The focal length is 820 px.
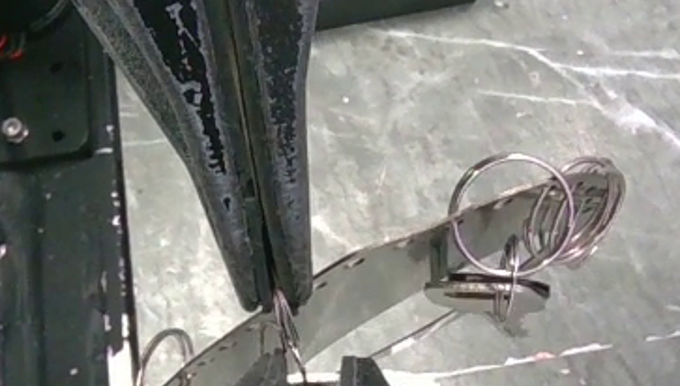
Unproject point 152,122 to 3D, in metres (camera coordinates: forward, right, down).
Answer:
(0.426, -0.097, -0.036)

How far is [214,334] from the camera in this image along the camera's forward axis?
37.9cm

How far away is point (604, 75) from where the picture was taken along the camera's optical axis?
1.409ft

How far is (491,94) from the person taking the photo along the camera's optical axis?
42.7cm

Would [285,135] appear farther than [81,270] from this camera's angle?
No

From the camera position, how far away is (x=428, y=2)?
442 mm

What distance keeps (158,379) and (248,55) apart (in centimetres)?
28.5

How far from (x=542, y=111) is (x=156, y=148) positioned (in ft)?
0.651

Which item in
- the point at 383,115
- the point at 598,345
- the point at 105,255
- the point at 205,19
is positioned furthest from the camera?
the point at 383,115

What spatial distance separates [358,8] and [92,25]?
297 millimetres

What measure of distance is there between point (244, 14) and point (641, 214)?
0.330 meters

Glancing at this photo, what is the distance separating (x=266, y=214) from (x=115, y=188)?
300 millimetres

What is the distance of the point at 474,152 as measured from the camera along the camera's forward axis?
41.4 cm

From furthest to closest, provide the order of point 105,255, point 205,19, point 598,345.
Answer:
point 105,255 → point 598,345 → point 205,19

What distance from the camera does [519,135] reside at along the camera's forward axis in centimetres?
41.7

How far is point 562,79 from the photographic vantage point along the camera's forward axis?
0.429 meters

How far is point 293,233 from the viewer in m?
0.129

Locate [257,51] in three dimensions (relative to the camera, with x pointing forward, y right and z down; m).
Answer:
(0.113, -0.011, -0.019)

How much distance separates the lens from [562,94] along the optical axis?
0.426 m

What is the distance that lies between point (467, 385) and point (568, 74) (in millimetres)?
174

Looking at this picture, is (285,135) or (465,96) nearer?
(285,135)

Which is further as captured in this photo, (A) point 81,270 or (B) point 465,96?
(B) point 465,96

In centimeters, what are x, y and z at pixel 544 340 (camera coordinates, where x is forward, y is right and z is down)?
(37.2, 9.5, 6.8)
